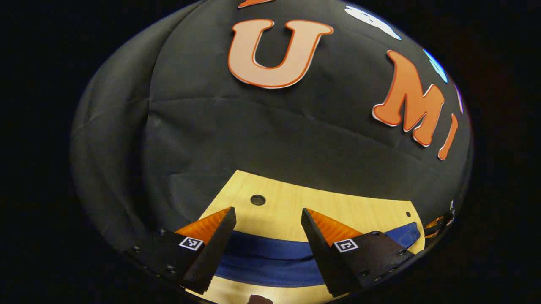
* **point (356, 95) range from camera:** 26.2 centimeters
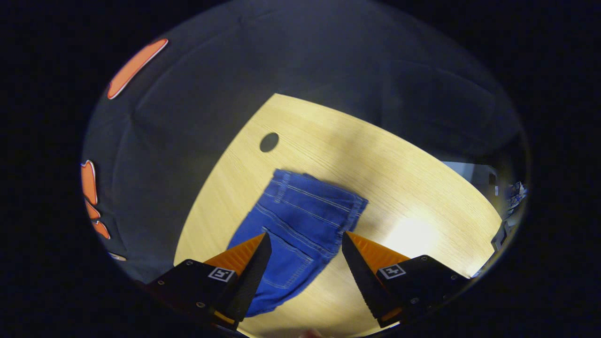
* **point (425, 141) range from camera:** 47.1 centimeters
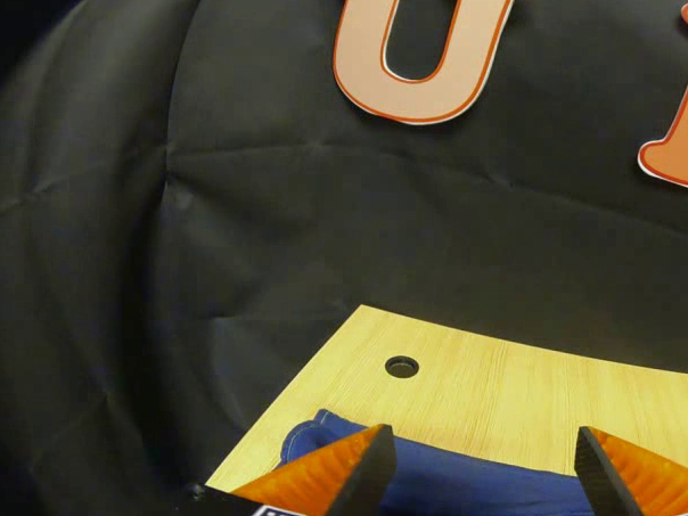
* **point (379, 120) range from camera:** 47.2 centimeters
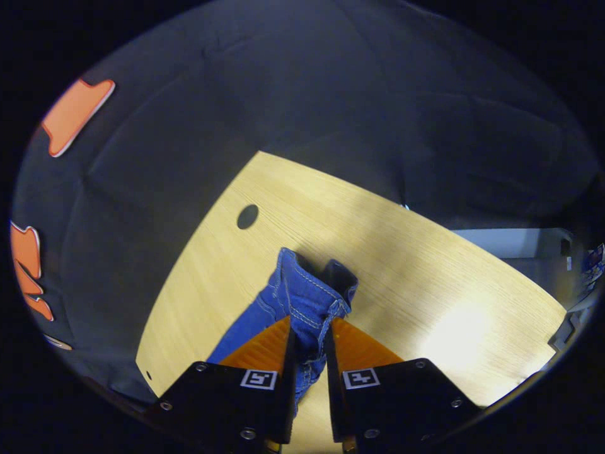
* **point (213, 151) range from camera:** 34.9 centimeters
